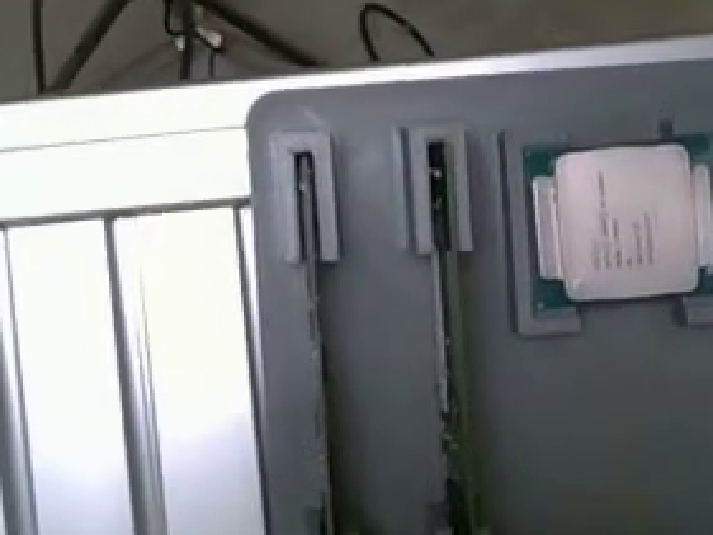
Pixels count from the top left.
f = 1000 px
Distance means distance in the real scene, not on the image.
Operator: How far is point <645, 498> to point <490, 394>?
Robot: 0.055 metres
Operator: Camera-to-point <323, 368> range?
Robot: 0.290 metres
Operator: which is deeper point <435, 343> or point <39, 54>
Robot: point <39, 54>
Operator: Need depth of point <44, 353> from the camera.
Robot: 0.301 metres
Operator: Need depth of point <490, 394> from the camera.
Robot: 0.298 metres
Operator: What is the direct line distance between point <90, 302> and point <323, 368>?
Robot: 0.075 metres
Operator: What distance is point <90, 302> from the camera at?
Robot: 0.301 metres
